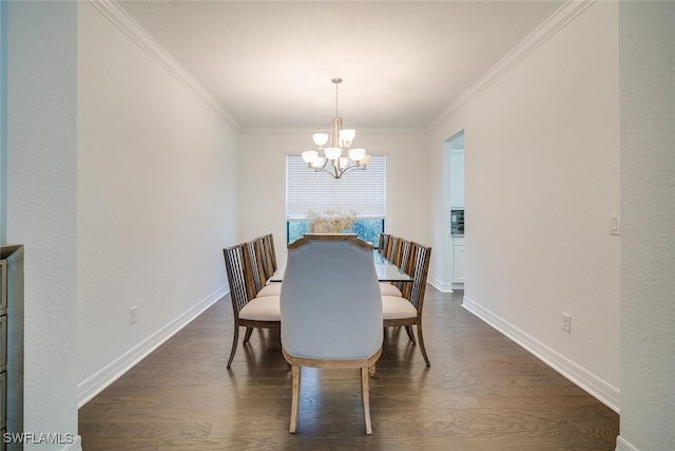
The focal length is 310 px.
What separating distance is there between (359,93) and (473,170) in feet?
5.37

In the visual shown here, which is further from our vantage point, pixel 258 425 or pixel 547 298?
pixel 547 298

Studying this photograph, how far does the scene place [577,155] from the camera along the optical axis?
216 centimetres

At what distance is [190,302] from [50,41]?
2.72 m

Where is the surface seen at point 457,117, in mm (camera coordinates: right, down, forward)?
(1582, -1422, 4160)

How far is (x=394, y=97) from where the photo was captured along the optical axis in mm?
3936

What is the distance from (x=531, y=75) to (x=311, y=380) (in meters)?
2.99

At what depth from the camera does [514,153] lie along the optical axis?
291 cm

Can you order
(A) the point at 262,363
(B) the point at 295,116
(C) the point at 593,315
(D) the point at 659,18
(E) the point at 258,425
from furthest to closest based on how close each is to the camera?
(B) the point at 295,116 → (A) the point at 262,363 → (C) the point at 593,315 → (E) the point at 258,425 → (D) the point at 659,18

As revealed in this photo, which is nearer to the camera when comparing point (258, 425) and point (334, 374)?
point (258, 425)

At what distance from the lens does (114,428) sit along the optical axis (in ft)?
5.55

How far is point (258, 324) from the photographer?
2.28 meters

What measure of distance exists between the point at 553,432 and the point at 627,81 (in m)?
1.76

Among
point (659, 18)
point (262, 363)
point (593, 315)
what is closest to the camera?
point (659, 18)

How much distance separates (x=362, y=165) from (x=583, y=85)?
6.61ft

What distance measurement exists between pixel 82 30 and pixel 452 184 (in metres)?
4.55

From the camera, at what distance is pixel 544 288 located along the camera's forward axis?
2.49 metres

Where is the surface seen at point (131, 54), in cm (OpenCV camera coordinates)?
(-159, -131, 242)

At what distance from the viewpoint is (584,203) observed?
2.10 metres

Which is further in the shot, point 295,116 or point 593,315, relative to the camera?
point 295,116

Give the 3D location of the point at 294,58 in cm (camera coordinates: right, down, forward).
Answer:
(-40, -155, 292)

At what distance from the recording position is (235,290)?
7.52ft

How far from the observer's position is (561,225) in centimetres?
231
